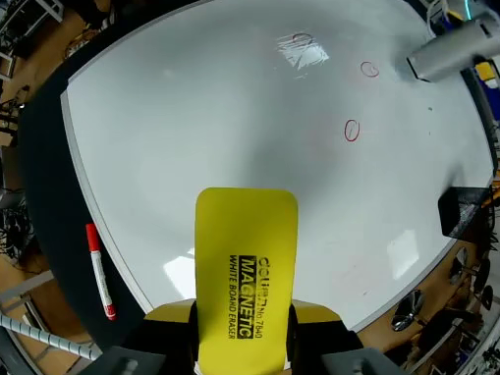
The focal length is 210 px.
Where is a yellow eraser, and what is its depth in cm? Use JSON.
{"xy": [245, 230], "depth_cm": 8.9}
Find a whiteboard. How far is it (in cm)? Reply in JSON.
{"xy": [278, 85], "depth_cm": 21.6}
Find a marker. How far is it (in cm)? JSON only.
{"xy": [92, 233], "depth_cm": 22.3}
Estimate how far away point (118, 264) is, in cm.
23.1
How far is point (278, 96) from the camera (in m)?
0.218
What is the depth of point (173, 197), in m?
0.225
